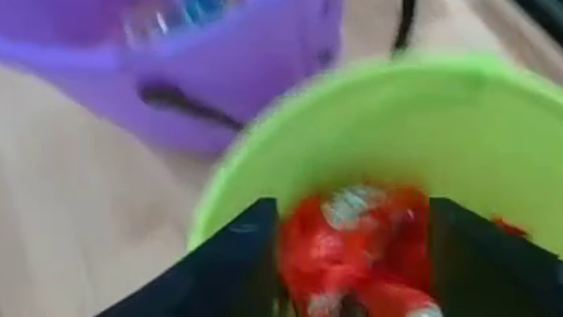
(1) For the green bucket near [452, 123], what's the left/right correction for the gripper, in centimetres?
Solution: From here, 4.1 centimetres right.
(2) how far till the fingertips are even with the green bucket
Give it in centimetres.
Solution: About 8.6 centimetres, forward only.
